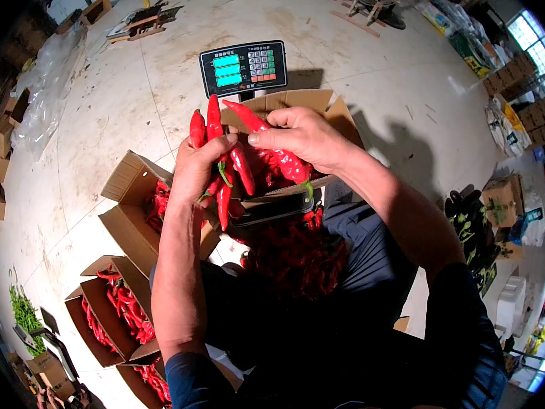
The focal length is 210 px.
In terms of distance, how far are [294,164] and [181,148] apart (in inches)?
6.24

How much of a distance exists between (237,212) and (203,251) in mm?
223

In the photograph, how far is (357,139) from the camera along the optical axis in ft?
1.43

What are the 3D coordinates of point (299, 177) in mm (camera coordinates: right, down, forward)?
(34, -35, 264)

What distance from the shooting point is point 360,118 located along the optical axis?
2.737 feet

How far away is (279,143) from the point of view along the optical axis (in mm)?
237

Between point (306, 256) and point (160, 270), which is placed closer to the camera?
point (160, 270)

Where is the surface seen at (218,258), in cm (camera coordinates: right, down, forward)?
(-20.6, 20.4, 75.9)

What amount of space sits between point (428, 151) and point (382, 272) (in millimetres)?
872

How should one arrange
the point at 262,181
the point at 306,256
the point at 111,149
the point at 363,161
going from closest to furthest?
the point at 363,161 < the point at 262,181 < the point at 306,256 < the point at 111,149

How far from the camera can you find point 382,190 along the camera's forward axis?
25.2 cm

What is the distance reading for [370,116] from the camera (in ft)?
2.75

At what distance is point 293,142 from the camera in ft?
0.77

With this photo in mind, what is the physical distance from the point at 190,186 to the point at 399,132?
0.99 m

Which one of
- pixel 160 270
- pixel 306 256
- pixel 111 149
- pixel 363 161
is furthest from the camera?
pixel 111 149

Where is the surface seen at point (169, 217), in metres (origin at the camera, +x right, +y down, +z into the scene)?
(-0.141, 0.017, 0.262)

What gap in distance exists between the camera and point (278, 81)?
20.66 inches

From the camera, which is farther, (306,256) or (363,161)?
(306,256)

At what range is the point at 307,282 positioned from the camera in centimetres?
68.0

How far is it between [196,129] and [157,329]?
30.9 cm

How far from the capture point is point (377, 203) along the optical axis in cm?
26.7

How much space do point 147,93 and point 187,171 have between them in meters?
0.89
